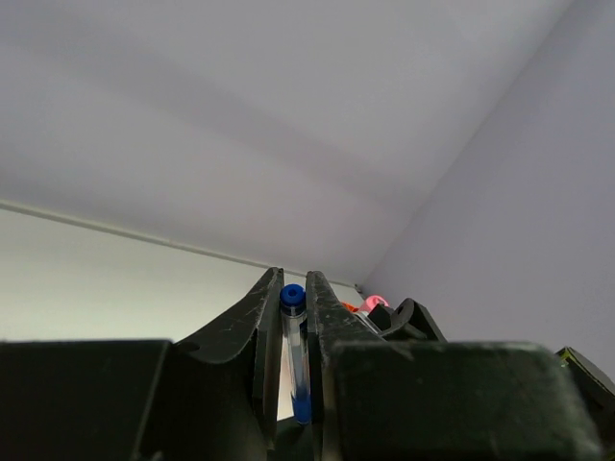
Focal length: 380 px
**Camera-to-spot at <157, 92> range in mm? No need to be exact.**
Approx. 576mm.

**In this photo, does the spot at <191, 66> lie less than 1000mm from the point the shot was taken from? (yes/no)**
Yes.

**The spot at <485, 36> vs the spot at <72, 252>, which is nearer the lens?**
The spot at <72, 252>.

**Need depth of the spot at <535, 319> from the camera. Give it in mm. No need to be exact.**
Approx. 722mm.

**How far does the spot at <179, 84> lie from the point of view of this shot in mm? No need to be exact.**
Approx. 583mm.

